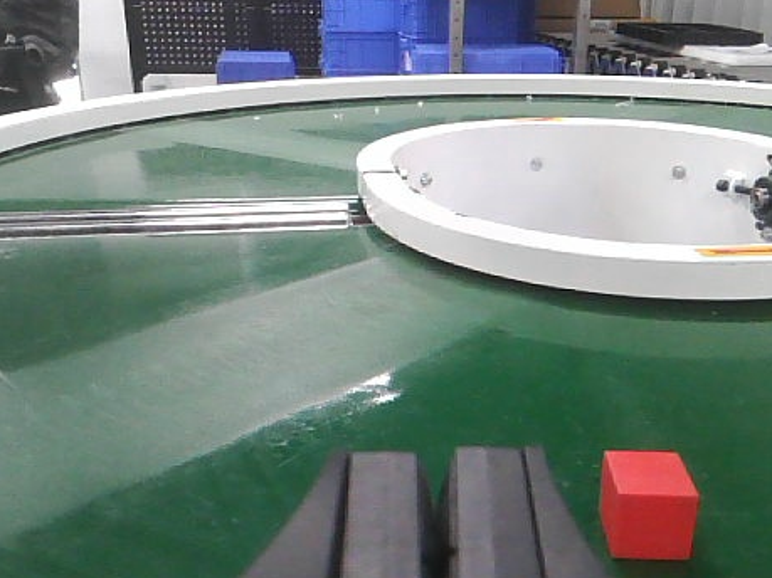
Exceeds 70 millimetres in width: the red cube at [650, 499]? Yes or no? No
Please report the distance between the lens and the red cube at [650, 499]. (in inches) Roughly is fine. 14
